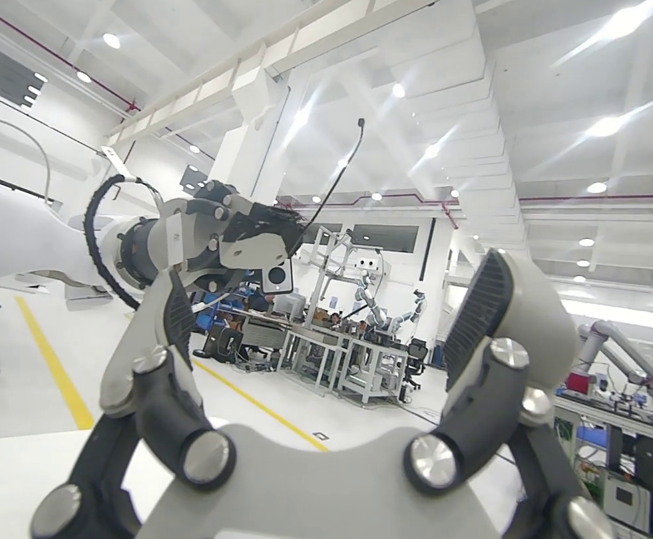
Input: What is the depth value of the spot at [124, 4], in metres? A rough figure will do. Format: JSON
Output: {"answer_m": 4.4}
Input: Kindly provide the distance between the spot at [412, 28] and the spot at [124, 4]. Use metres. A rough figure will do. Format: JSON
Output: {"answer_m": 4.6}
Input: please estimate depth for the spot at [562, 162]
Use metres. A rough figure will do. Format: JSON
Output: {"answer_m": 4.5}
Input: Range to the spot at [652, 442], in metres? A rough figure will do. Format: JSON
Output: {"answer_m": 2.6}
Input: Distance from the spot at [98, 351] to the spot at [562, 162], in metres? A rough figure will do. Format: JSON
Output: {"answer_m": 6.6}
